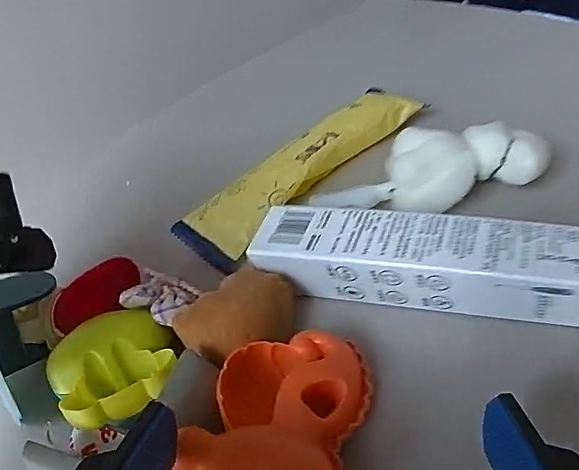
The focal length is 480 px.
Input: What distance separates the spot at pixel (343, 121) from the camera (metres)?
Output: 0.250m
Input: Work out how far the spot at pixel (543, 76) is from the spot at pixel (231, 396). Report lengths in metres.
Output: 0.272m
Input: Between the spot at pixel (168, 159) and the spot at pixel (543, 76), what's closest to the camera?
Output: The spot at pixel (543, 76)
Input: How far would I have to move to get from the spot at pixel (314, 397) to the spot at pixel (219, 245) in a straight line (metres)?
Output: 0.106m
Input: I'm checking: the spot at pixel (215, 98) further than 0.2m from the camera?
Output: Yes
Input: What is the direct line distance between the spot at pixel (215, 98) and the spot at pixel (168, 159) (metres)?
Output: 0.091m
